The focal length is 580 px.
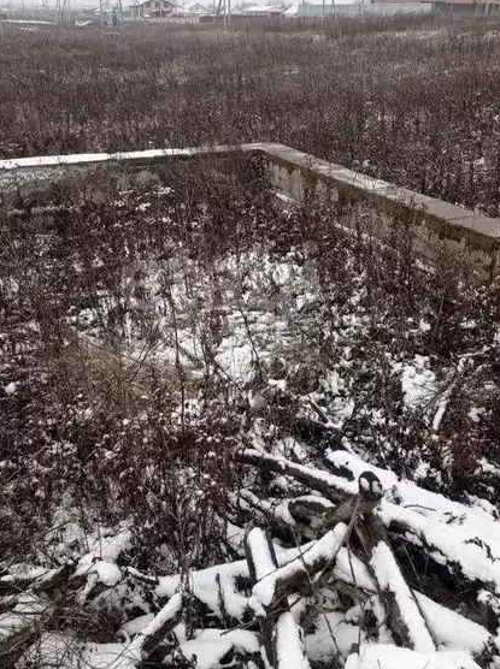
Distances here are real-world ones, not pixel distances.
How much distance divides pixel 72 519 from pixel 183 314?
223cm

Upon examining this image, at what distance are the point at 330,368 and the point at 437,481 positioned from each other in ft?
3.87

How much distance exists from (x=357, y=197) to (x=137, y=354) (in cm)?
283

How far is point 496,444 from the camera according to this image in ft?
10.9

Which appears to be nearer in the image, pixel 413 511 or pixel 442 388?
pixel 413 511

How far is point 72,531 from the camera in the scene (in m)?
3.02

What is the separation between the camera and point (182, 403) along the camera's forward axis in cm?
353

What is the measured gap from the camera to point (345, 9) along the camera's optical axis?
5989 cm

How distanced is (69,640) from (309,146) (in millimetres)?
7325

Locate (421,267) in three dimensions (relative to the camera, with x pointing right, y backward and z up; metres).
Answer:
(1.47, -5.04, 0.58)

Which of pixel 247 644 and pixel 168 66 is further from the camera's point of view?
pixel 168 66

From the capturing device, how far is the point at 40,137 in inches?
371

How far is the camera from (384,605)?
7.02 feet

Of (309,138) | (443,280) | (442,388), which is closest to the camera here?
(442,388)

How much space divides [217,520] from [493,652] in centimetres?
133

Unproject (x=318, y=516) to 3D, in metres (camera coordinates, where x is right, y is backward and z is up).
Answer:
(0.29, -2.60, -0.78)

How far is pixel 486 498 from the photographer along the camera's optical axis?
3.08 meters

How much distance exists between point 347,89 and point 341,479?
10.9 metres

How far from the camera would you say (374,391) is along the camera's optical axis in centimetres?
385

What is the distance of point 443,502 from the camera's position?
2721mm

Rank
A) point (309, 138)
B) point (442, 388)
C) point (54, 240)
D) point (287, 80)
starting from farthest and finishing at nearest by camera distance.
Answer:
point (287, 80) > point (309, 138) > point (54, 240) > point (442, 388)

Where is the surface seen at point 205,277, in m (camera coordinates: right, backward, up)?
(-0.43, -5.53, 0.55)
